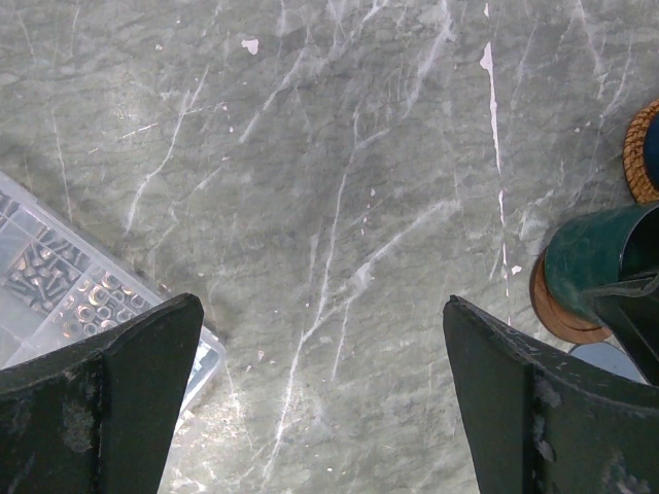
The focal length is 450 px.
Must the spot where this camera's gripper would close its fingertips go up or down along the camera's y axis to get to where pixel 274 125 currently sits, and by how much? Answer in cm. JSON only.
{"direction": "up", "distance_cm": 10.6}

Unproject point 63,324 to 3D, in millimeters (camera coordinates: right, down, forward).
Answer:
(-175, 51, 292)

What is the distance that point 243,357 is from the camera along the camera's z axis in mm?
323

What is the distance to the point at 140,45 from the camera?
31.0cm

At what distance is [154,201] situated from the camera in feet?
1.029

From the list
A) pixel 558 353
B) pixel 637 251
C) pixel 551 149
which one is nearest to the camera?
pixel 558 353

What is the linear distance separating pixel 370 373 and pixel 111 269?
7.59 inches

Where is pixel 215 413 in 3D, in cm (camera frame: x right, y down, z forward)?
(-8.2, 12.0, 32.1)

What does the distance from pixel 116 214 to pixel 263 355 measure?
14.3cm

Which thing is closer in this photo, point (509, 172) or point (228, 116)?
point (228, 116)

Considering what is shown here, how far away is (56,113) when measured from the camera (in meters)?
0.305

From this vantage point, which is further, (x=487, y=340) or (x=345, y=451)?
(x=345, y=451)

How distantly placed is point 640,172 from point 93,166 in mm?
415

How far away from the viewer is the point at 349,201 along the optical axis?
1.079ft

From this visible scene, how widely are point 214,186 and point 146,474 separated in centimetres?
23.5

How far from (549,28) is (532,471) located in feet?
1.189

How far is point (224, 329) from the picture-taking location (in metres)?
0.321

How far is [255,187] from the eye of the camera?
321 millimetres

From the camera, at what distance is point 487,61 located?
0.338 m

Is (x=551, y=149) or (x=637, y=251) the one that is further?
(x=551, y=149)

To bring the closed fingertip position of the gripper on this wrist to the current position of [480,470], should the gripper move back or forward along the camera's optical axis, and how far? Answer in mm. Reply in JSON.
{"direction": "back", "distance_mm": 37}

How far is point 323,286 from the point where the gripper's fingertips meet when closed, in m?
0.179

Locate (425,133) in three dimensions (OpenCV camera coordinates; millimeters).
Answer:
(73, -86, 334)

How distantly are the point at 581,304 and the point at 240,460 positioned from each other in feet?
0.873

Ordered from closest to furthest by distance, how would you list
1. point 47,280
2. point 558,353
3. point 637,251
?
point 558,353 < point 47,280 < point 637,251

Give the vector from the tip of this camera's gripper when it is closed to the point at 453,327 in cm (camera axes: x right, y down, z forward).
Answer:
(4.2, 0.7, -1.2)

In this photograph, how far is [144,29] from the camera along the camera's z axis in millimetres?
310
